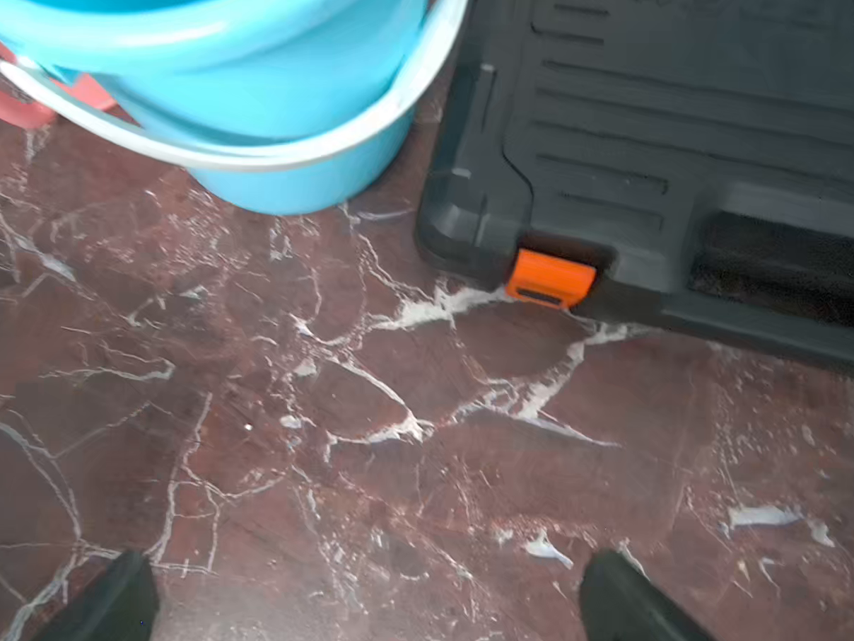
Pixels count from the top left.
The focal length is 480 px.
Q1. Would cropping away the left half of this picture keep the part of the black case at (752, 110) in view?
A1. Yes.

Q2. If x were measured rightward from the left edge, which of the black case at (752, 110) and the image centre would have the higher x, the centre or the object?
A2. The object.

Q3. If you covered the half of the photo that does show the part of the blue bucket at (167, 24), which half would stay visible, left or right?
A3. Right.

